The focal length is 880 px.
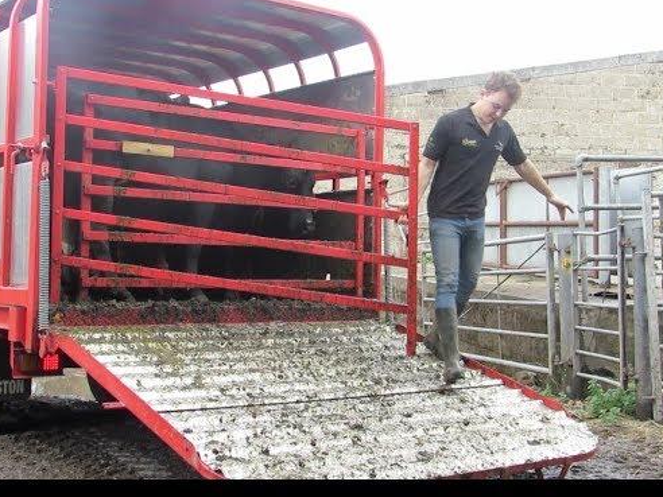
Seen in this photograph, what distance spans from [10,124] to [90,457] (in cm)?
228

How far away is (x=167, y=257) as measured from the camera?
6.72 metres

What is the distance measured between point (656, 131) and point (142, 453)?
13676mm

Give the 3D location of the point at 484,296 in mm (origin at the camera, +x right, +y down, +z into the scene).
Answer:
(1631, 517, 9444)

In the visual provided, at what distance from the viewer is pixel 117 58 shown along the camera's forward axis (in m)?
7.87

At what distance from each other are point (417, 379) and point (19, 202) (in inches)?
106

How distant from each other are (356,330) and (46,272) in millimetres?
2152

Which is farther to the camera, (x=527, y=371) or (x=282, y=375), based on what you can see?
(x=527, y=371)

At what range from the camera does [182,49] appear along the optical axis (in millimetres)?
7770

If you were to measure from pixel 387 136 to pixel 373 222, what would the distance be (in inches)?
377

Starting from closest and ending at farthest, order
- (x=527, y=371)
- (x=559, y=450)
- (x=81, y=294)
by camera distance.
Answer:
1. (x=559, y=450)
2. (x=81, y=294)
3. (x=527, y=371)

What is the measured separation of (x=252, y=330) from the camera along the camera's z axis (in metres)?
5.78

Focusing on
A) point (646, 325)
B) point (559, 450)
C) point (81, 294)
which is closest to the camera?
point (559, 450)

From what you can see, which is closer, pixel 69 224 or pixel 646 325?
pixel 69 224

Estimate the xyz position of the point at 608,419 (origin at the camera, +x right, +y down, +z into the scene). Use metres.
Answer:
(2.08, 1.29, 6.70)

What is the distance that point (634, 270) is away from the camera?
675cm

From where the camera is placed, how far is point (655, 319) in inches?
260

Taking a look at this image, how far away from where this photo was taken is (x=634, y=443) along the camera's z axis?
6.12m

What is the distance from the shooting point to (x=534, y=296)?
9.04 meters

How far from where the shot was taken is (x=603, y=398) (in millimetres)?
6964

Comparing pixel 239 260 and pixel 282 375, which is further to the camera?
pixel 239 260

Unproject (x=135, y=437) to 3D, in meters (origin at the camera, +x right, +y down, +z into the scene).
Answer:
(-1.50, 1.44, 6.72)

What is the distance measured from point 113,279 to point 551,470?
288 centimetres
